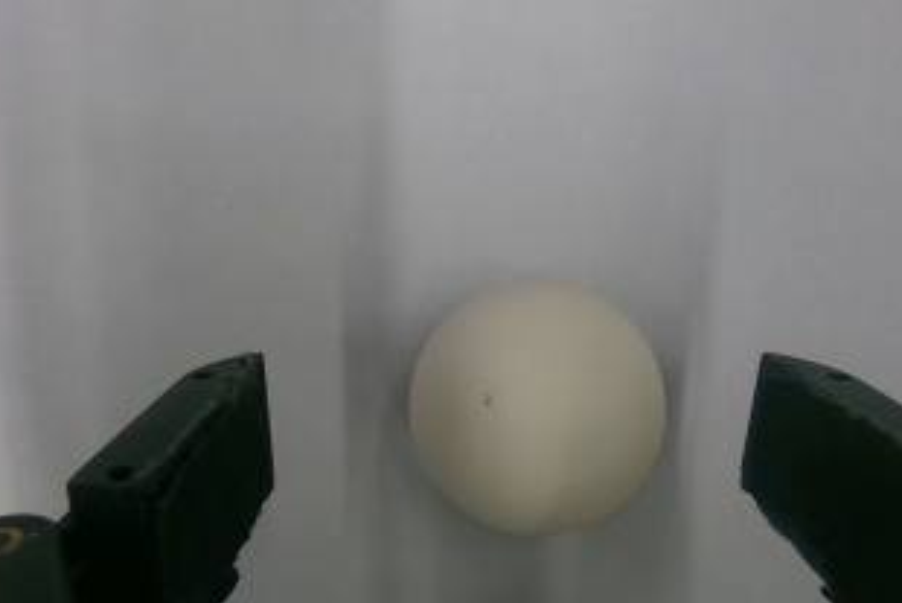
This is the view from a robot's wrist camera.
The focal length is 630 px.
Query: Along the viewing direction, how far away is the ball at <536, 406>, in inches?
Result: It's 3.3 inches away.
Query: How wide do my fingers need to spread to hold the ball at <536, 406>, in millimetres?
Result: I'd put it at 39 millimetres.
